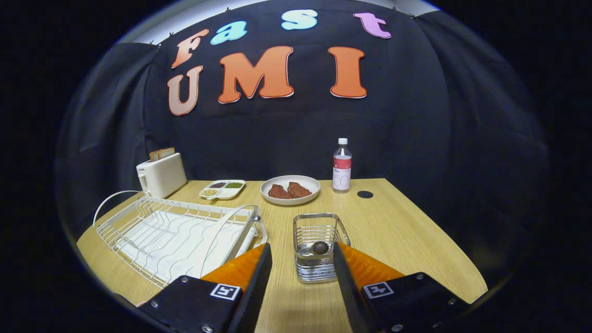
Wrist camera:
How far into the scene is the toaster at (161, 174), counting from the camera? 18.3in
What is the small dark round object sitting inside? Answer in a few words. A shiny wire basket
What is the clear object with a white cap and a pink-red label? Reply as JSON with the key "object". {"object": "bottle"}
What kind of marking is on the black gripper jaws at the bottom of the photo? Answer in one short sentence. Each jaw has a black-and-white square marker on it.
What's the depth of the divided tray at (222, 189) in this frame? 21.5in
How far is the spot at (417, 137) beyond the spot at (171, 235) as seen from the camera? 12.4in
